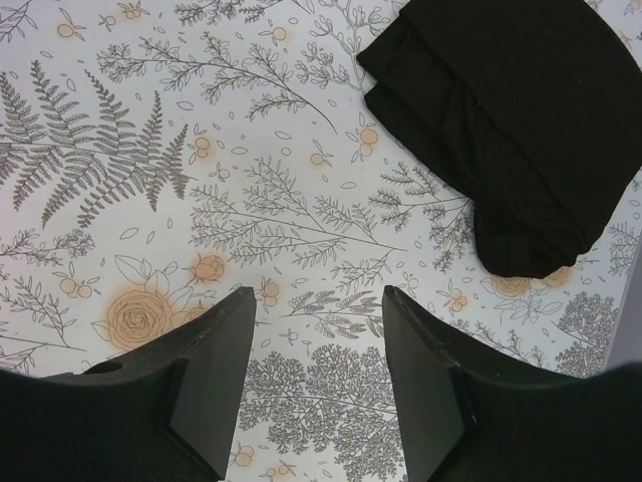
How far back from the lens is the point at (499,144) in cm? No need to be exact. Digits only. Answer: 28
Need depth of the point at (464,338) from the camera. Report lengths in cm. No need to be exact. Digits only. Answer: 9
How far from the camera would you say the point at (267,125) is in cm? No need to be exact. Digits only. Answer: 27
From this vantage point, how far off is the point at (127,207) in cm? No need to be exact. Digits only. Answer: 25
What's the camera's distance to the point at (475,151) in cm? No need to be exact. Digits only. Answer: 27
